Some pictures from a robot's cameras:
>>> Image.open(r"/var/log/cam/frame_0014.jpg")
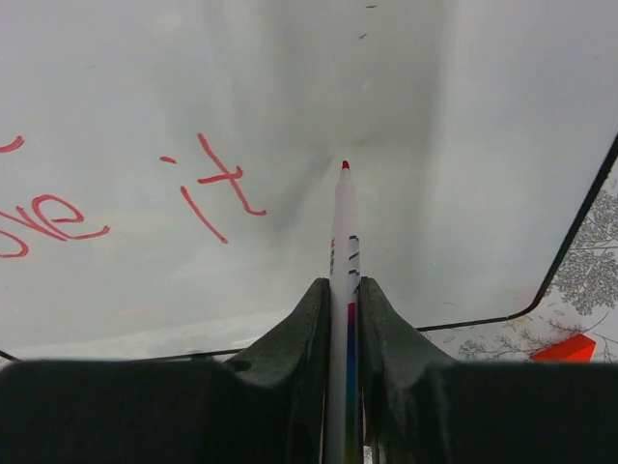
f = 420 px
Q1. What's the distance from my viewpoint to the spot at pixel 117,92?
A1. ~16.3 centimeters

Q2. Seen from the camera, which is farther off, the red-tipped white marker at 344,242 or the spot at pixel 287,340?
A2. the red-tipped white marker at 344,242

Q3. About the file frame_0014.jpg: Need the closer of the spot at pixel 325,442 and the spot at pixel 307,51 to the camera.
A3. the spot at pixel 325,442

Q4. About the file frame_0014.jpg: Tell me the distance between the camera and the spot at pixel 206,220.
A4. ~22.3 centimeters

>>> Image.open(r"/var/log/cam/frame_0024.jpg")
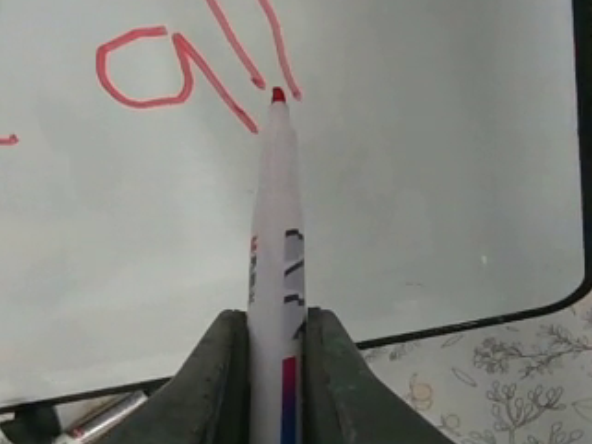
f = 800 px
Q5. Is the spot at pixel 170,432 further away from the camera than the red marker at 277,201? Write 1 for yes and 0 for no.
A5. 0

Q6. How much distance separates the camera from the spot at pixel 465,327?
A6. ~35.2 centimeters

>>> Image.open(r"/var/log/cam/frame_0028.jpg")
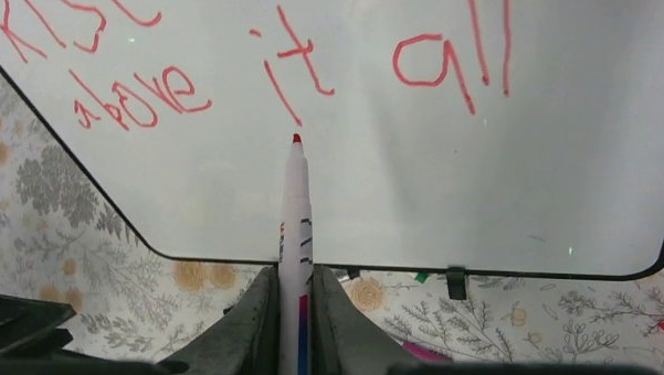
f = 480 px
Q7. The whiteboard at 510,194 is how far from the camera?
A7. ~29.6 centimeters

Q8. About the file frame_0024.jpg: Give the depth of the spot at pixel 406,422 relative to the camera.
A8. ~9.1 centimeters

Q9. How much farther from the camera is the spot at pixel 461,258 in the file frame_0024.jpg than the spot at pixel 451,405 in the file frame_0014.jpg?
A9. 28.3 centimeters

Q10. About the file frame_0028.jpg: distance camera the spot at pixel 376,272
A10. ~41.0 centimeters

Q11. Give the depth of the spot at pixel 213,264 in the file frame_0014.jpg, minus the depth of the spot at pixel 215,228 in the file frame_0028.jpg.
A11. -14.5 centimeters

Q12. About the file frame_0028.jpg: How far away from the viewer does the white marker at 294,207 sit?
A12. ~14.5 centimeters

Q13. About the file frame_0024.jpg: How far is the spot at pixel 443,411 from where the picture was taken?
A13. ~38.5 centimeters

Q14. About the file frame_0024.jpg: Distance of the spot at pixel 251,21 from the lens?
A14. ~22.0 centimeters

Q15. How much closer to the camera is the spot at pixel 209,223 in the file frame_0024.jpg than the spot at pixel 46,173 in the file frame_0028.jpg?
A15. 26.3 centimeters

